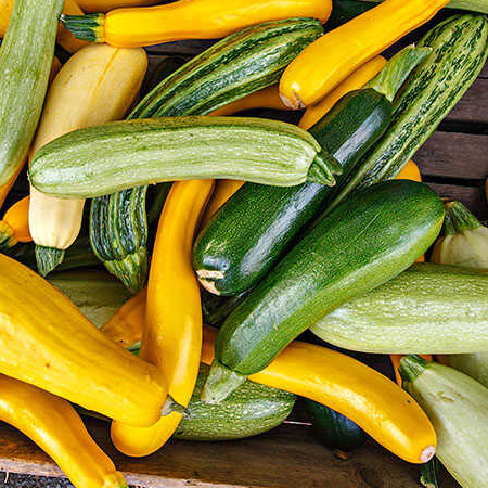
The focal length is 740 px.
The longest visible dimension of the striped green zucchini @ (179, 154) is 0.187 m.
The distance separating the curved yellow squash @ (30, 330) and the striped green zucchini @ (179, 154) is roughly 0.140 m.
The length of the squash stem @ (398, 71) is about 0.047 m.
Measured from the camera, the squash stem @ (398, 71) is 0.507 m away.
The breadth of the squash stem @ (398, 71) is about 0.017 m.
